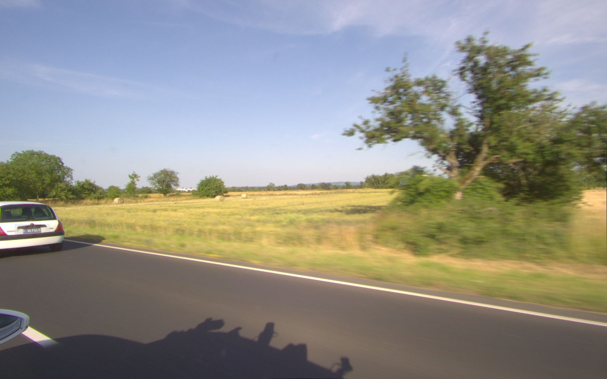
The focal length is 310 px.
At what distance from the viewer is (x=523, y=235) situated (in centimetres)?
900

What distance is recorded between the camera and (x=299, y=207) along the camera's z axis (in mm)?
30553

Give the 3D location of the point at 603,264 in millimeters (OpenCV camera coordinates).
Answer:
(6853, 1533, 7105)

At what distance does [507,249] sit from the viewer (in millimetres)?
8309

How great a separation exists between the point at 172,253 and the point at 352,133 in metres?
11.0

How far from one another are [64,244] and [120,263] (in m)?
2.34

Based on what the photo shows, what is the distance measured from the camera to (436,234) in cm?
898

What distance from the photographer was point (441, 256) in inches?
345

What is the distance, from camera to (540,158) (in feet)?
47.8

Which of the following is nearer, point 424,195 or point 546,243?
point 546,243

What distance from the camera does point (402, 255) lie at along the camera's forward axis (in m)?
9.02

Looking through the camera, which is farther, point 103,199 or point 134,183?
point 134,183

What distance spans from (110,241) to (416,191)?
43.2 ft

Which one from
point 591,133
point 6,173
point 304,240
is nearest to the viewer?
point 304,240

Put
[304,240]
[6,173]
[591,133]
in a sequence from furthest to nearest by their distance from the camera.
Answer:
[6,173] > [591,133] > [304,240]

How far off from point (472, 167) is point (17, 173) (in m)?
71.0

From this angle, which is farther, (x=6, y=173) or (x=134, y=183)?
(x=134, y=183)

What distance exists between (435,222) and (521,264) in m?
2.72

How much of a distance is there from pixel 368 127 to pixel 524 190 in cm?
1417

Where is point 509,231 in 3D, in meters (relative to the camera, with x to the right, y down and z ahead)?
(5.71, 0.98, 8.63)

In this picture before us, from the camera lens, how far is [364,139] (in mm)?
16737

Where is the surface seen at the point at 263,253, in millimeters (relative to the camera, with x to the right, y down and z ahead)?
(-1097, 1529, 8475)

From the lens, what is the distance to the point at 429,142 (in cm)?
1391
